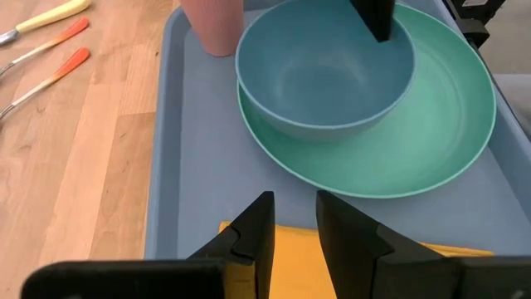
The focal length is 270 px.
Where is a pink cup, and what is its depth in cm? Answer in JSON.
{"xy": [214, 24], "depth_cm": 30.1}
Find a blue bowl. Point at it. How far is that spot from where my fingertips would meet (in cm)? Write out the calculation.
Where the fingertips would meet: pixel (292, 199), depth ≈ 11.0 cm
Blue bowl: pixel (323, 79), depth ≈ 29.0 cm
Ahead = object depth − fingertip depth = 29.0 − 11.0 = 18.0 cm
Right of the fingertips ≈ 5.0 cm
Down from the fingertips ≈ -9.8 cm
Total distance = √(ahead² + right² + down²) = √(18.0² + 5.0² + (-9.8)²) = 21.1 cm
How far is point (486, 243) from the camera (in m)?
0.227
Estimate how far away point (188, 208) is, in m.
0.256
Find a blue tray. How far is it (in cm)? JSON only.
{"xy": [177, 158], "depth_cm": 27.7}
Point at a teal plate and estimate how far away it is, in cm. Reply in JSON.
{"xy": [431, 158], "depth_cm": 26.1}
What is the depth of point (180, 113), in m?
0.303
